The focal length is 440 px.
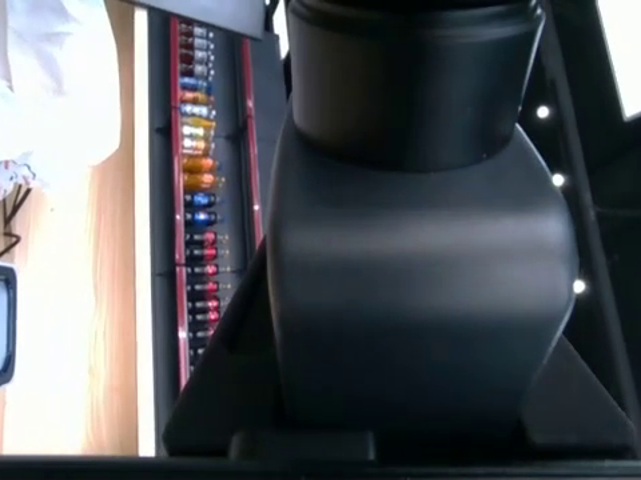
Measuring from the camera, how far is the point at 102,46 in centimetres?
56.4

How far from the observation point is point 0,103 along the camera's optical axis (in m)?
0.336

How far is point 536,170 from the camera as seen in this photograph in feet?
0.202

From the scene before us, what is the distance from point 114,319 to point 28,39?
1.297ft

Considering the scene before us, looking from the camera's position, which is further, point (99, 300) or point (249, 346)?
point (99, 300)

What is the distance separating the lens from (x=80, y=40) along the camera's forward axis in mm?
555

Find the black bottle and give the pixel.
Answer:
(410, 240)

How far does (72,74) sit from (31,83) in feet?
0.154

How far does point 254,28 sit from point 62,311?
58.4 cm

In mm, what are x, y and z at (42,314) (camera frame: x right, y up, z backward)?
(-405, -108, -657)

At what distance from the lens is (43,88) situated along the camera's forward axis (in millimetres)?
544

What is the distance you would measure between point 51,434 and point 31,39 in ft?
1.700

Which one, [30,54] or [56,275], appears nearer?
[30,54]

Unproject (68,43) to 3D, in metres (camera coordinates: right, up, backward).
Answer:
(-0.308, 0.242, -0.551)

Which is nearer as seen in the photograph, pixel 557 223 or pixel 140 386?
pixel 557 223

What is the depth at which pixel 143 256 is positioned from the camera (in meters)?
0.636

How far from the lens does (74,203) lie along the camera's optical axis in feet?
2.337

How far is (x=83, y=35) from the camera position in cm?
55.5
